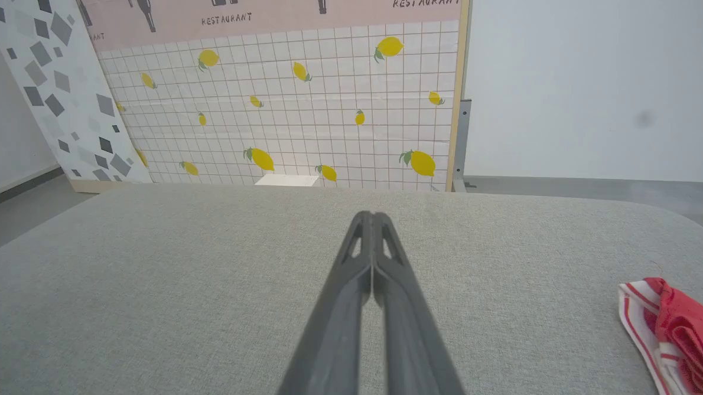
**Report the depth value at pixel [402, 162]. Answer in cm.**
Roughly 97.9 cm.

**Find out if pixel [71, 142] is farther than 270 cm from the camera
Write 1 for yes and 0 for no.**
0

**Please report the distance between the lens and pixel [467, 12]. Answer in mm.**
Its depth is about 734 mm.

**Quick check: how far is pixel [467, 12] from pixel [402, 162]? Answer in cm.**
Around 45.7 cm.

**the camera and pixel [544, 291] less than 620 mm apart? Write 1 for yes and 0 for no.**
1

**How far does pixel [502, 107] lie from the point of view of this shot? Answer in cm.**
I'd estimate 99.3 cm.

